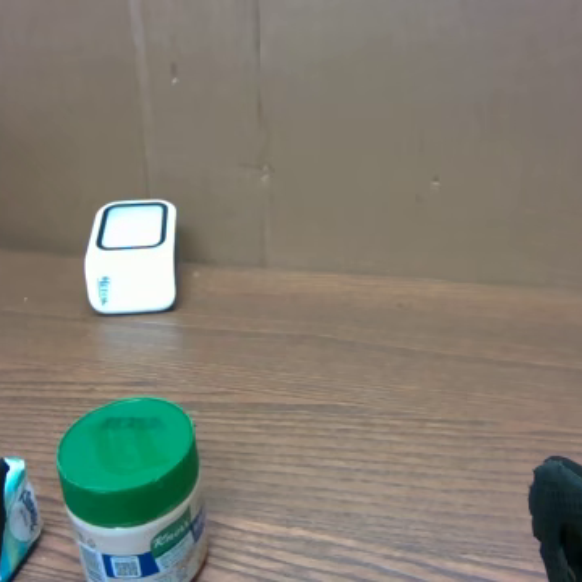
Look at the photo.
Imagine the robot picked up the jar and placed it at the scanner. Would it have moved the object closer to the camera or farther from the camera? Farther.
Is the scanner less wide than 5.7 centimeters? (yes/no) No.
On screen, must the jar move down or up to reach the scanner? Up.
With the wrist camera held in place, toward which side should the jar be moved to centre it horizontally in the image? Right.
